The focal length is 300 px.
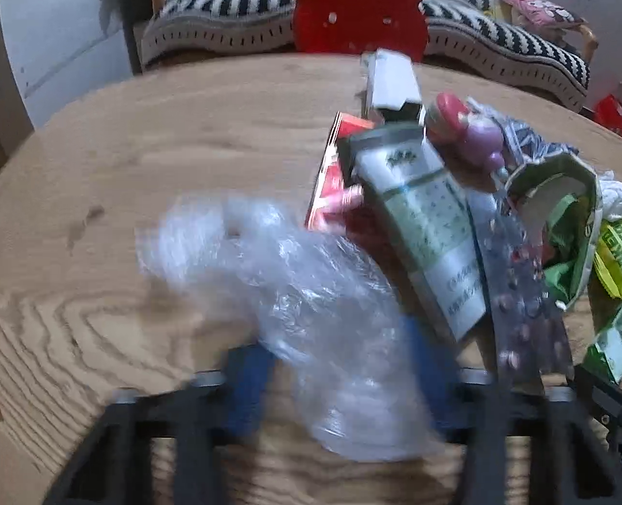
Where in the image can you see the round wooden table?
[71, 310]

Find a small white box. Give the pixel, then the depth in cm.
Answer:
(392,84), 20.5 cm

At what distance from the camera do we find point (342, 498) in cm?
8.9

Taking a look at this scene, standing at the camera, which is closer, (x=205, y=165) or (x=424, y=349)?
(x=424, y=349)

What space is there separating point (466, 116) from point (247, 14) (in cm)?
82.2

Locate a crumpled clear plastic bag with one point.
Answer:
(317, 301)

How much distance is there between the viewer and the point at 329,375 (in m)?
0.097

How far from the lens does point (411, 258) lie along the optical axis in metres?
0.116

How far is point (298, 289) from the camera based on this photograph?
0.102 m

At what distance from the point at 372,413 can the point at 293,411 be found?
35mm

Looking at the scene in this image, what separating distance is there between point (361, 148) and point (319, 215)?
0.037 metres

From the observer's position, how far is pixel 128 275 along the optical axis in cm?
14.8

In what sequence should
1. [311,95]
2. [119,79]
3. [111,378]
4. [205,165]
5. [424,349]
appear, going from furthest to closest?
[119,79] > [311,95] > [205,165] > [111,378] > [424,349]

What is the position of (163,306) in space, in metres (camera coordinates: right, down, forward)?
(-0.076, 0.028, 0.139)

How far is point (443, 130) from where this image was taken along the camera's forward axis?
178 mm

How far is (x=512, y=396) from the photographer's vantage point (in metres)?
0.063

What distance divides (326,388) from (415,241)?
6.8 centimetres

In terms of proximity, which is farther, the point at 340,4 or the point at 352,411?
the point at 340,4

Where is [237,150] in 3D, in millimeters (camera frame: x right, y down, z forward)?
(-55, -75, 208)

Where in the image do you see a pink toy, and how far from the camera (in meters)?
(462,126), 0.173 meters

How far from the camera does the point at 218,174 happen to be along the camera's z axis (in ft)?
0.632
